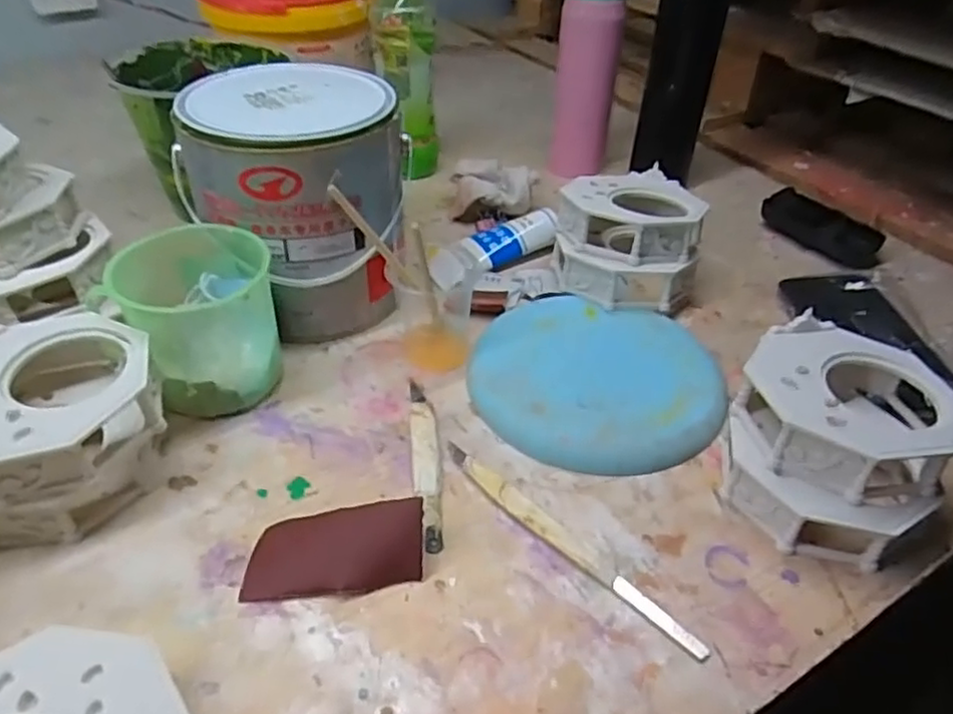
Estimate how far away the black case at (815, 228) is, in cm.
66.4
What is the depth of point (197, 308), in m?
0.418
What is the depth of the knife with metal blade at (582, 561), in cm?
39.3
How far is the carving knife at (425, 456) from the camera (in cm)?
43.8
